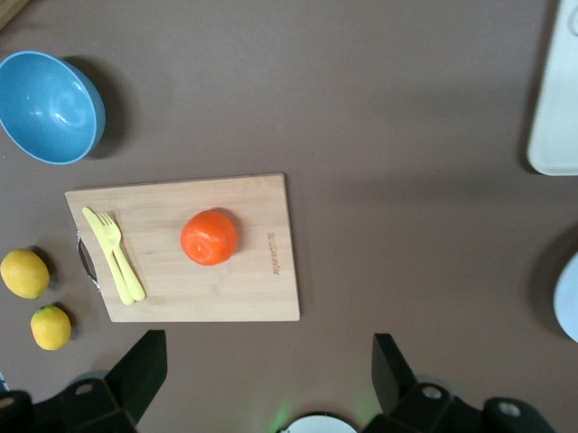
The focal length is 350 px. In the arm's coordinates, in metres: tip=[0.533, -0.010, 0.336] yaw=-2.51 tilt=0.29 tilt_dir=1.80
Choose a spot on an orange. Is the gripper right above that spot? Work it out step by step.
Orange: pixel (209, 238)
Going straight down, the gripper lands at: (311, 180)
Offset right in the image ≈ -0.127 m
Offset up in the image ≈ -0.061 m
Image right, in the arm's axes = (cos(yaw), sin(yaw)) = (cos(-2.51), sin(-2.51)) = (-0.807, -0.590)
Image up, in the arm's axes = (-sin(yaw), cos(yaw)) = (0.590, -0.807)
Move = offset right · image right + offset up · image up = -0.127 · (-0.807, -0.590) + (-0.061) · (0.590, -0.807) = (0.066, 0.124) m
Goal = tip + move = (0.533, -0.010) + (0.066, 0.124) = (0.599, 0.114) m
Length of the move = √(0.066² + 0.124²) = 0.140 m
Lined up (within 0.02 m)? 0.140 ≥ 0.02, so no
